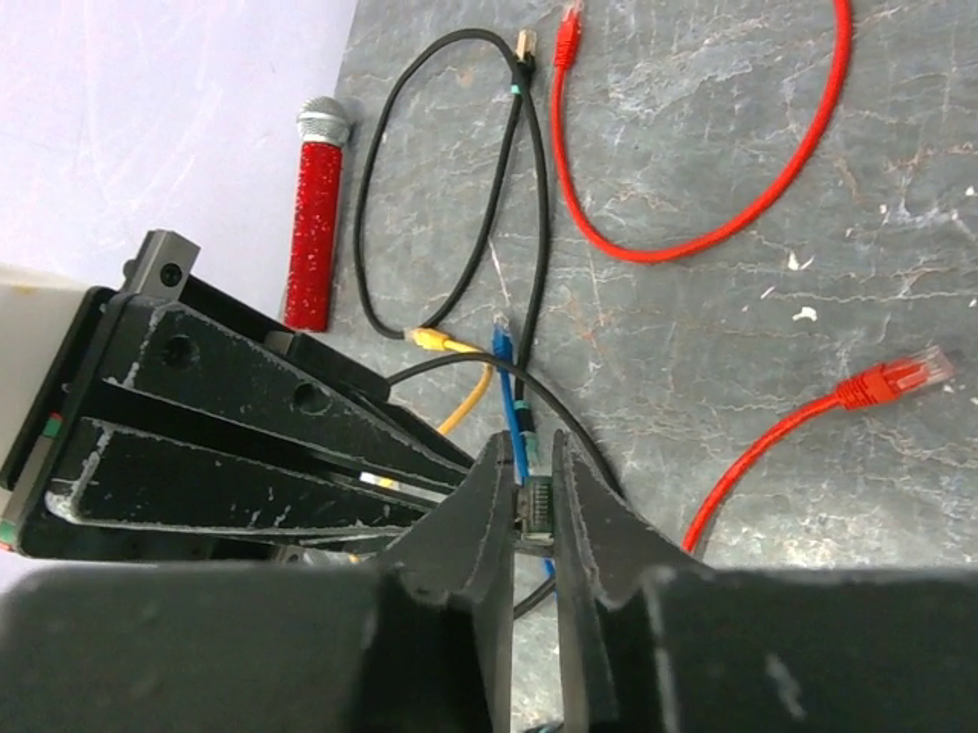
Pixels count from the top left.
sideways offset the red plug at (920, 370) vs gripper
14.1 centimetres right.
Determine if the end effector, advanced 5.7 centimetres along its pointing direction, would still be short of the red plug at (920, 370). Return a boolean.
True
